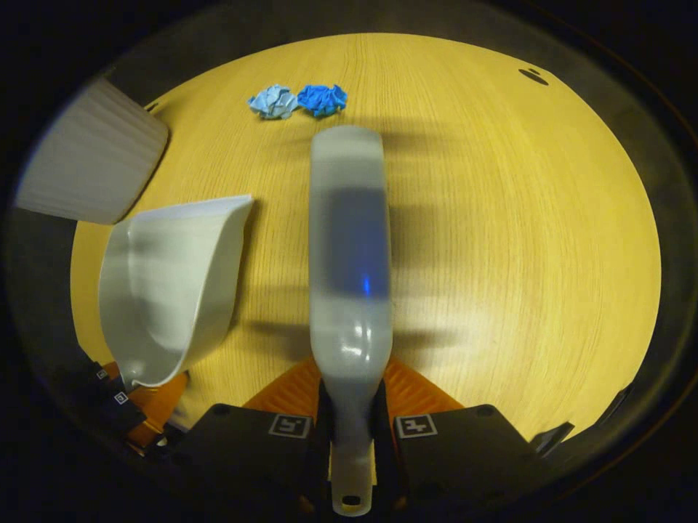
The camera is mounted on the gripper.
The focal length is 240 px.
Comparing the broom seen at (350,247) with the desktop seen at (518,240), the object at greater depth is the desktop.
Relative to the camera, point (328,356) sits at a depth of 9.0 cm.
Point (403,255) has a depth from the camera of 16.1 cm.
